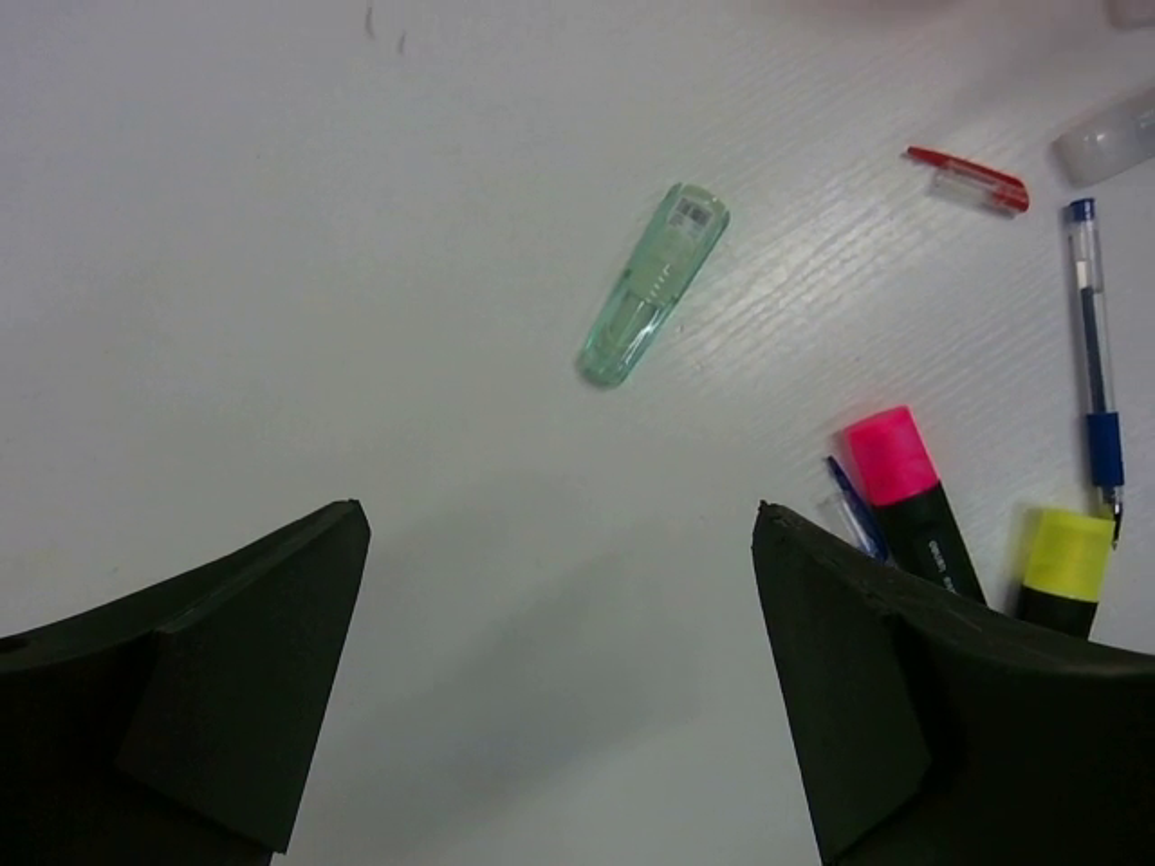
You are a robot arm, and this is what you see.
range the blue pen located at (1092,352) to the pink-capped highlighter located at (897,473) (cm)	9
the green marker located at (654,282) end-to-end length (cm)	9
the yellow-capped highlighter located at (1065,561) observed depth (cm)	27
